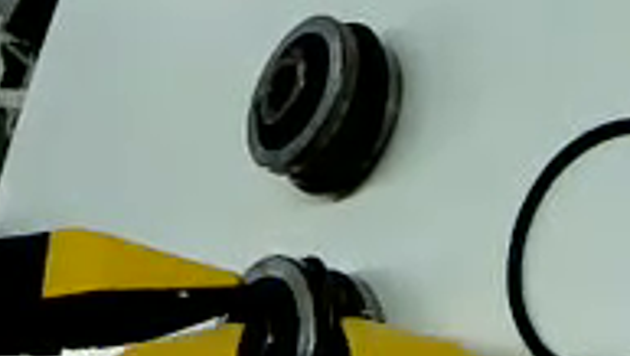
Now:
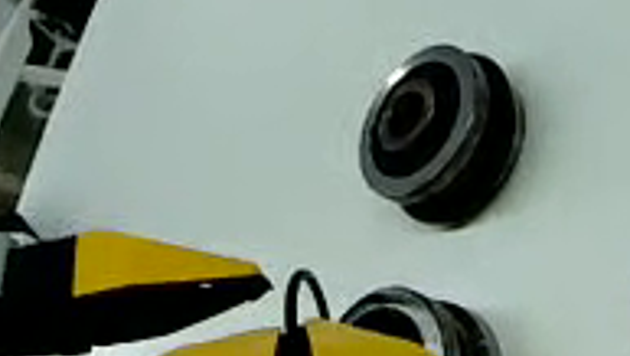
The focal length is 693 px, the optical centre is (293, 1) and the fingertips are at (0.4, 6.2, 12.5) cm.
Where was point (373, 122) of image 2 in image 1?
[258, 98]
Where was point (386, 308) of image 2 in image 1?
[267, 276]
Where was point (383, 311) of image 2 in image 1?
[265, 280]
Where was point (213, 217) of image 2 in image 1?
[155, 214]
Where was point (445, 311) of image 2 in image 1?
[326, 278]
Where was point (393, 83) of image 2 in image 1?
[275, 58]
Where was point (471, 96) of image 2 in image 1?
[339, 63]
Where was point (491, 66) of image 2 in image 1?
[365, 33]
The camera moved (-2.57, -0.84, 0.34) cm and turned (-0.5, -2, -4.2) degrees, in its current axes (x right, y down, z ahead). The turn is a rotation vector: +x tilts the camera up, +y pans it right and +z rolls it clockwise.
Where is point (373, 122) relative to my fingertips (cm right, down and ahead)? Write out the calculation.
Match in image 1: (258, 98)
Lens distortion: small
Without the rotation = (258, 98) rotated by (0.5, 2, 4.2) degrees = (275, 90)
Shift in x = 275 - 373 = -98 px
Pixels from centre = 275 - 293 = -18 px
Depth = (focal length · move right - pixels from centre · move ahead) / shift = (693 · (-2.57) - (-18) · 0.34) / (-98) = (-1781.01 - (-6.12)) / (-98) = -1774.89 / (-98) = 18.1 cm
Right of the camera = (x - centre x) · depth / focal length = (373 - 293) · 18.1 / 693 = 2.1 cm
Down from the camera = (y - centre y) · depth / focal length = (122 - 1) · 18.1 / 693 = 3.2 cm
From the fingertips = (right, down, depth) - fingertips = (2.1, 3.2, 18.1) - (0.4, 6.2, 12.5) = (1.7, -3.0, 5.6) cm
Between the fingers? no
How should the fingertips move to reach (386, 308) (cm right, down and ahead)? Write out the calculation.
Match in image 1: (267, 276)
Lens distortion: too large to triangulate
Estimated depth ≈ 13.8 cm
Right of the camera ≈ 2.0 cm
Down from the camera ≈ 6.6 cm
From the fingertips = (right, down, depth) - fingertips = (2.0, 6.6, 13.8) - (0.4, 6.2, 12.5) = (1.6, 0.4, 1.3) cm
Between the fingers? maybe
